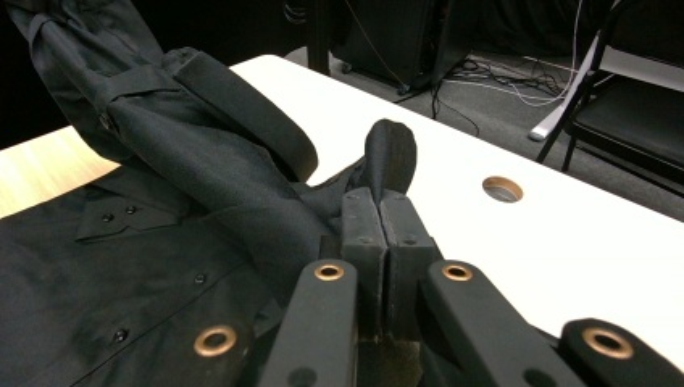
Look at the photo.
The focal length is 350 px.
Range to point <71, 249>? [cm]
36
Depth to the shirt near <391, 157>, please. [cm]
16
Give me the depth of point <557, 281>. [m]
0.34
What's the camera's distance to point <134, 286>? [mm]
325
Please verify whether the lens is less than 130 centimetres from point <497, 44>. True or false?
false
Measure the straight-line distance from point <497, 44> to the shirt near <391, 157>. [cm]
228
